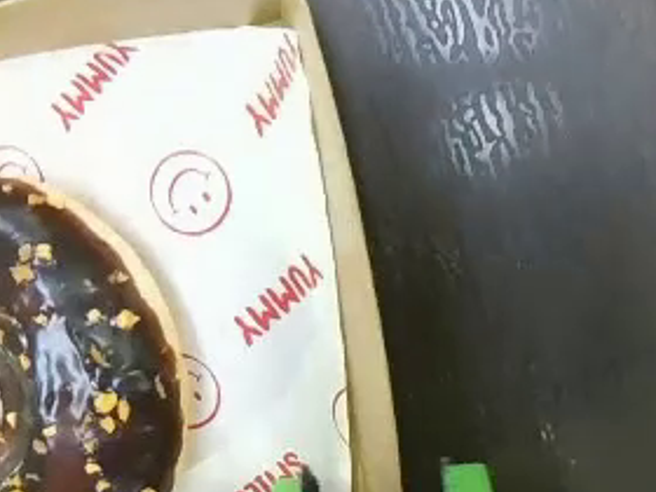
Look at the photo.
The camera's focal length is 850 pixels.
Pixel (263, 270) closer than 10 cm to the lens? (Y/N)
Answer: N
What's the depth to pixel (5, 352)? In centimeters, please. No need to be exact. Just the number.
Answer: 15
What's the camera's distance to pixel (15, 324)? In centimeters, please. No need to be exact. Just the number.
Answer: 15
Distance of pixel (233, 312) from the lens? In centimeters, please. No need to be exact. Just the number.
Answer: 16
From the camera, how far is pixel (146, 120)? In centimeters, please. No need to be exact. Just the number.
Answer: 16
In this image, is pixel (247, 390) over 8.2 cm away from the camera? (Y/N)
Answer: Y
